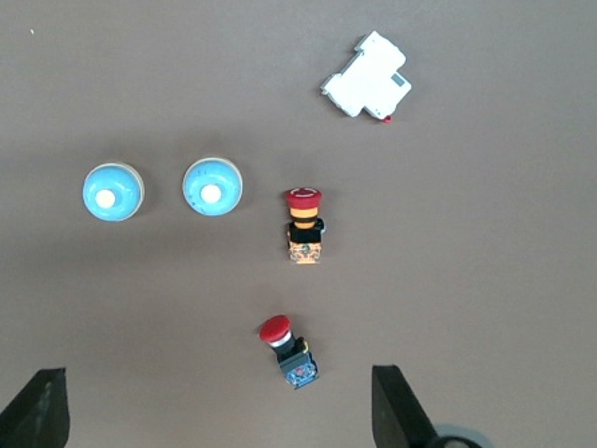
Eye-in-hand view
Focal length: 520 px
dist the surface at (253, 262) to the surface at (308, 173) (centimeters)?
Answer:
As the crow flies, the surface at (253, 262) to the surface at (308, 173) is 11.8 centimetres.
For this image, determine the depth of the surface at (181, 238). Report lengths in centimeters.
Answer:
The surface at (181, 238) sits 57.2 centimetres from the camera.
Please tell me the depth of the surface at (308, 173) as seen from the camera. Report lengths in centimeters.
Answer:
In this image, the depth of the surface at (308, 173) is roughly 56.2 centimetres.
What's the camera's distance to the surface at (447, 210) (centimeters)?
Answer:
Relative to the camera, the surface at (447, 210) sits at a depth of 58.4 centimetres.
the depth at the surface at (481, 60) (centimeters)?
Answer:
The surface at (481, 60) is at a depth of 54.2 centimetres.
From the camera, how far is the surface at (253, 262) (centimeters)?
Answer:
The surface at (253, 262) has a depth from the camera of 58.5 centimetres.
